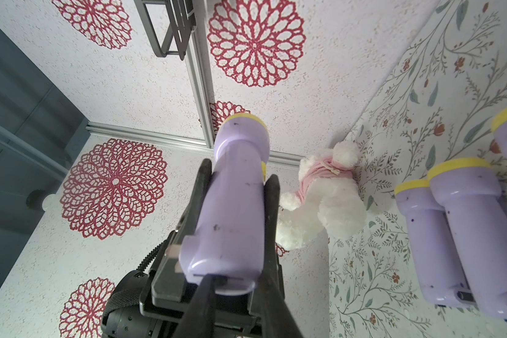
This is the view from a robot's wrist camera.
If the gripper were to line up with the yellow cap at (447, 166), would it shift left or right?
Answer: I'd say right.
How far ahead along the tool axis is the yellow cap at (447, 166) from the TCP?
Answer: The yellow cap at (447, 166): 12 centimeters.
